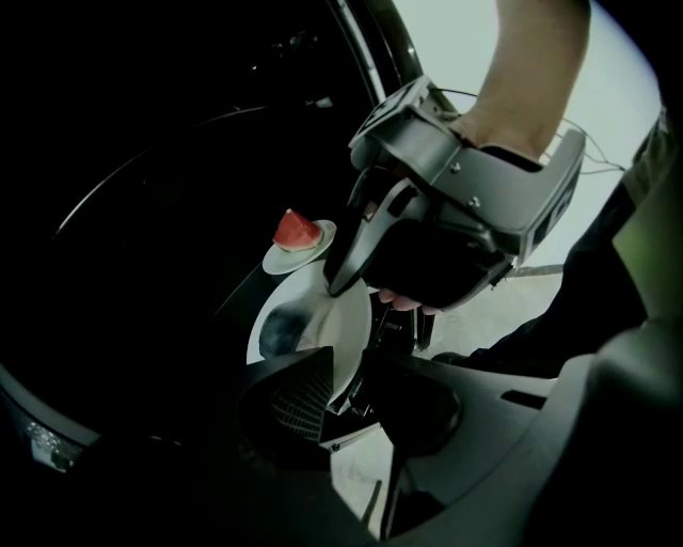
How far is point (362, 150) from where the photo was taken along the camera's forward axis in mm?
108

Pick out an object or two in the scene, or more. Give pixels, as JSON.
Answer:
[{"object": "white plate", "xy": [338, 318]}]

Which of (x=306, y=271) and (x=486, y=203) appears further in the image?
(x=306, y=271)

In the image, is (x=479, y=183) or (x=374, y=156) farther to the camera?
(x=374, y=156)

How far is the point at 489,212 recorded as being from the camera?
62 millimetres

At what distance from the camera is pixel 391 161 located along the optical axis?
0.112 metres

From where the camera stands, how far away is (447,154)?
7.4 cm

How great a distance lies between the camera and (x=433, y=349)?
64.3 cm

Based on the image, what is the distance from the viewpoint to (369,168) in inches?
4.43

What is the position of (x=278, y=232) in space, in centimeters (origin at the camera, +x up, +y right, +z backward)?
(6.9, -11.5, -25.7)

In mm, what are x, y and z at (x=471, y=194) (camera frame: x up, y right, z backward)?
(42, 67, -68)

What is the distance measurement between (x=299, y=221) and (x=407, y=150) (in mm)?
191

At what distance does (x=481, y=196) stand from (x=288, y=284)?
176 mm

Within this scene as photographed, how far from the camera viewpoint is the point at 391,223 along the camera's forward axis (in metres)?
0.113

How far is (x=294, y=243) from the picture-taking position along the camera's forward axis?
0.824 ft

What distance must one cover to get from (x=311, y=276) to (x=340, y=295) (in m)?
0.042

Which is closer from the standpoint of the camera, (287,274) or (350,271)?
(350,271)

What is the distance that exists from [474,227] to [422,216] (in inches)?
1.88
